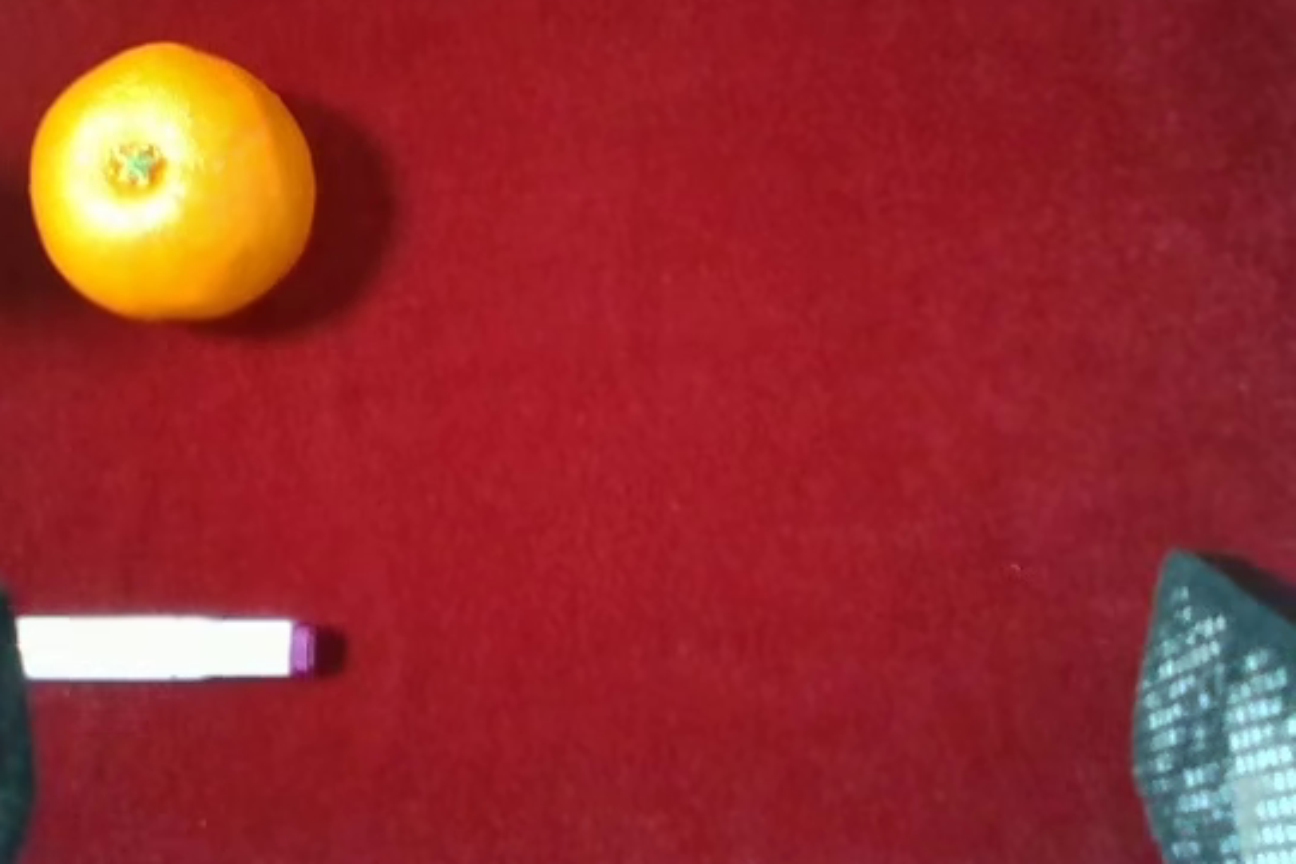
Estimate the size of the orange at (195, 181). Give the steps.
True span ≈ 7.5 cm
Edges: (29, 181), (312, 181)
Span in the image = 312 - 29 = 283 px
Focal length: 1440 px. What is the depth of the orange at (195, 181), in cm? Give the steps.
Distance = focal length * true span / span in the image = 1440 * 7.5 / 283 = 38.2 cm
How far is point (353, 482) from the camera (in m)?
0.415
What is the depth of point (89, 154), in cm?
38.1
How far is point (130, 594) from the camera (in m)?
0.415
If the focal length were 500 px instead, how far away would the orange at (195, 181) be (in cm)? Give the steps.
Distance = focal length * true span / span in the image = 500 * 7.5 / 283 = 13.3 cm
